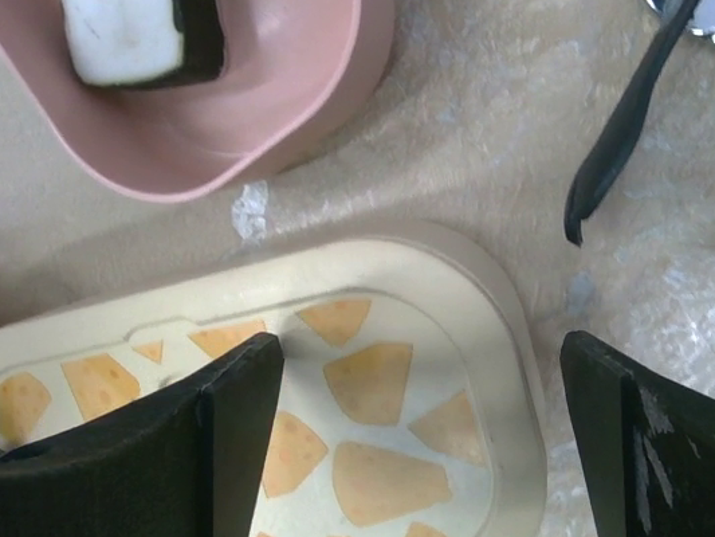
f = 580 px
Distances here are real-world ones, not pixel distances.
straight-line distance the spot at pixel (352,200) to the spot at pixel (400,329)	2.5 inches.
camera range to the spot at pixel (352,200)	7.7 inches.
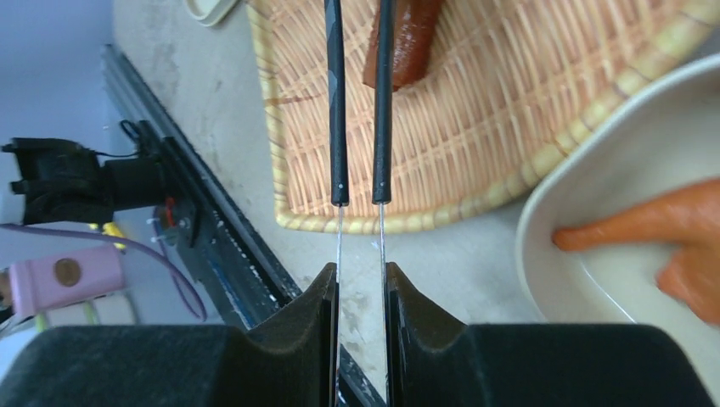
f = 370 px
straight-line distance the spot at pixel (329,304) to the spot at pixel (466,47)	5.2 inches.
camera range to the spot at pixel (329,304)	3.7 inches.
